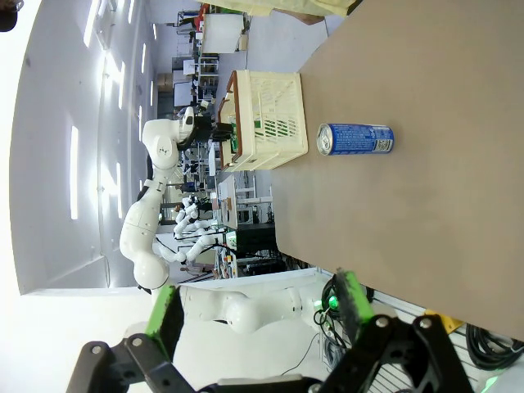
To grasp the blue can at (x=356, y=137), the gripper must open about 50mm.
